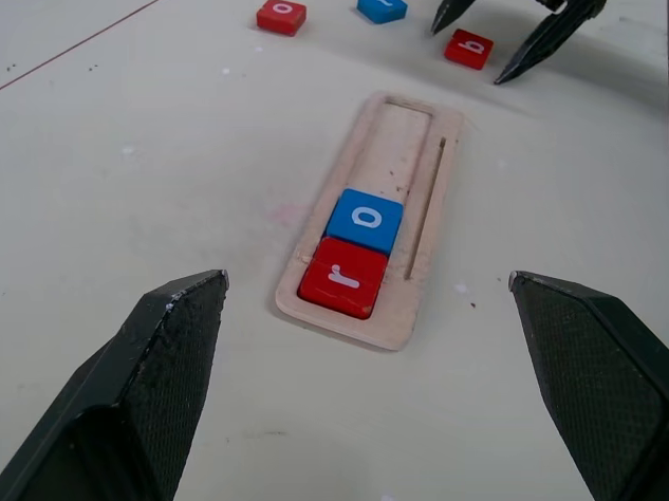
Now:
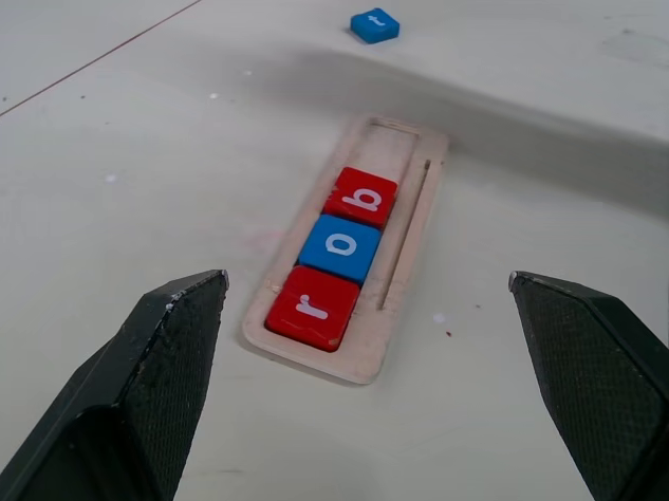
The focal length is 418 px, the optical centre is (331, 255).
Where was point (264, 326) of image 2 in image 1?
[297, 294]
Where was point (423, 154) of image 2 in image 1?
[438, 133]
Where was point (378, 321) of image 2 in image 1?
[407, 291]
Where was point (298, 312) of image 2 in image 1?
[330, 281]
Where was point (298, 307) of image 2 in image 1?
[330, 276]
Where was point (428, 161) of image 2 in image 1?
[443, 139]
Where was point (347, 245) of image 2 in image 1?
[372, 218]
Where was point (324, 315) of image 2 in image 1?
[356, 284]
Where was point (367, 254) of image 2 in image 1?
[392, 226]
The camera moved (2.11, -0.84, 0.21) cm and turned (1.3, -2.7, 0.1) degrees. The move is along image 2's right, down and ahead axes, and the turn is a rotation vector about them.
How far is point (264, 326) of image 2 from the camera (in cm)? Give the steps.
Match in image 1: (297, 294)
Lens distortion: small
Without the rotation = (297, 294) rotated by (-1.3, 2.7, -0.1) degrees = (317, 304)
Parallax in x = 317 - 264 = 53 px
Pixels from centre = 317 - 331 = -14 px
Depth = (focal length * move right - pixels from centre * move ahead) / parallax = (418 * 2.11 - (-14) * 0.21) / 53 = (881.98 - (-2.94)) / 53 = 884.92 / 53 = 16.7 cm
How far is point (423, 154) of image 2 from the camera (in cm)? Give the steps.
Match in image 1: (438, 133)
Lens distortion: small
Without the rotation = (438, 133) rotated by (-1.3, 2.7, -0.1) degrees = (458, 141)
Parallax in x = 458 - 423 = 35 px
Pixels from centre = 458 - 331 = 127 px
Depth = (focal length * move right - pixels from centre * move ahead) / parallax = (418 * 2.11 - 127 * 0.21) / 35 = (881.98 - 26.67) / 35 = 855.31 / 35 = 24.4 cm
